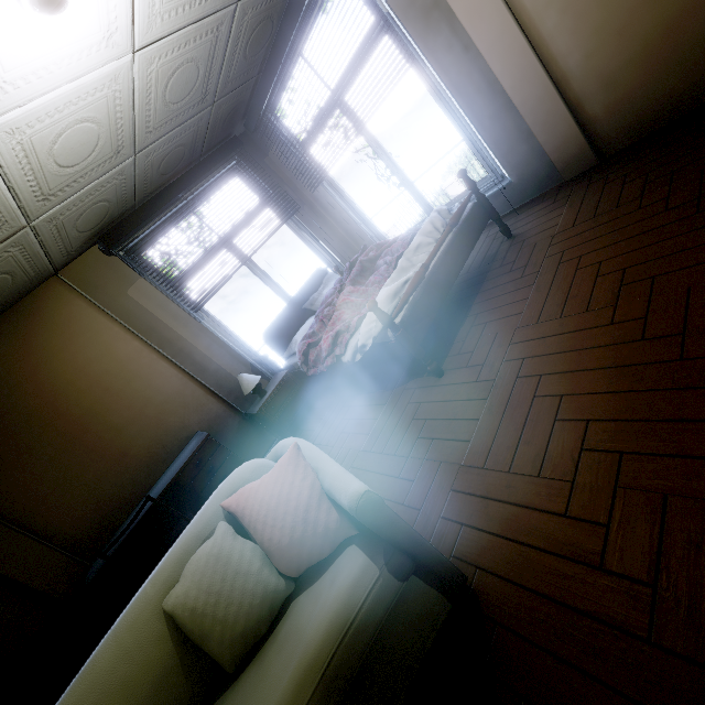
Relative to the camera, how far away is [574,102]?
279 centimetres

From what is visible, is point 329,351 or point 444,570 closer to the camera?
point 444,570

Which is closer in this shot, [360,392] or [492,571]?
[492,571]

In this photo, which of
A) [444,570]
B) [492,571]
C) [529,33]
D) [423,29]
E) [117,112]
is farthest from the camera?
[423,29]

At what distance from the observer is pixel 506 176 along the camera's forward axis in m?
3.46

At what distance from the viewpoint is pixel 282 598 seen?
135 centimetres

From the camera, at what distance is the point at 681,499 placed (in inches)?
43.2

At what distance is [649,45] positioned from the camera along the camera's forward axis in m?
2.37

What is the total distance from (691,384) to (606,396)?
0.90 ft

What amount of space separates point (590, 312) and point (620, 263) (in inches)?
14.5

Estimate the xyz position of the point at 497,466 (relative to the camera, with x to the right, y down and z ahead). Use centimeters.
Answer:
(69, 54, 168)

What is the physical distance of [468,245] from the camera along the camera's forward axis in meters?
2.97

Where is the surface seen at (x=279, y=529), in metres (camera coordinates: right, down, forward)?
(-0.28, 0.68, 1.36)

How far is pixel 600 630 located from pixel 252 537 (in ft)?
3.94

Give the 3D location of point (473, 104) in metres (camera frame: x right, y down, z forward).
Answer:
(1.08, -2.22, 3.14)

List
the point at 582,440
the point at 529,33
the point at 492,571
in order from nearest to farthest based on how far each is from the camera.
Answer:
the point at 492,571 → the point at 582,440 → the point at 529,33

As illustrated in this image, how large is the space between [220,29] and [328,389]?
130 inches

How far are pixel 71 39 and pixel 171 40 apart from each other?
785 millimetres

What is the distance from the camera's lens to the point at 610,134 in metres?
2.83

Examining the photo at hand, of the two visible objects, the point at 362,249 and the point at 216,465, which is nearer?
the point at 216,465

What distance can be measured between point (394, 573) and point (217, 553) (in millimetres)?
688

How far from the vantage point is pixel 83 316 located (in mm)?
3482

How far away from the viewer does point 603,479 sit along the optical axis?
4.27 feet
